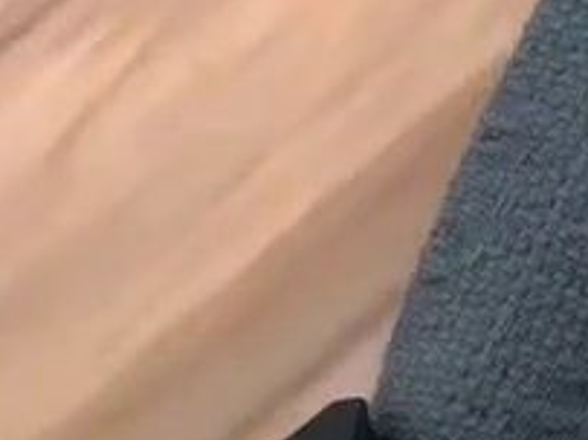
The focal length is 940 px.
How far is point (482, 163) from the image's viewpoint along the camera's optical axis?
0.108m

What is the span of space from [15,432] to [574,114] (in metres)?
0.076

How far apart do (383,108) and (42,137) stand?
44mm

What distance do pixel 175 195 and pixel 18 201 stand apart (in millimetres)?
20

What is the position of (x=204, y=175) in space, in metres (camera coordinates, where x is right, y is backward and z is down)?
(-0.010, -0.121, -0.005)

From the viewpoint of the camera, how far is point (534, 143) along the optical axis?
10.7 cm

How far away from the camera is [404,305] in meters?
0.106

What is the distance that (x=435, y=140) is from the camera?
0.378ft

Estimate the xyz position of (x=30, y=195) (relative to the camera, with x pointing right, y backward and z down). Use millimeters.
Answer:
(-32, -126, -3)

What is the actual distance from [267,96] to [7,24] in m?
0.039

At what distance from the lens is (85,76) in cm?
13.1

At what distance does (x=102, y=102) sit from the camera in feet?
0.422

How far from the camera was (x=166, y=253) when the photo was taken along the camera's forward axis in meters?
0.119

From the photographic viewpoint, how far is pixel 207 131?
0.404ft

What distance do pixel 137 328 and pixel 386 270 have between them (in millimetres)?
31

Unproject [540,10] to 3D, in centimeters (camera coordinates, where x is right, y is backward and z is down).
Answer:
(3.0, -11.2, -2.5)

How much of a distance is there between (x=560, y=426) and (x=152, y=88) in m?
0.068

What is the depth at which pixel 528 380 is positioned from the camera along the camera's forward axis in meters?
0.098
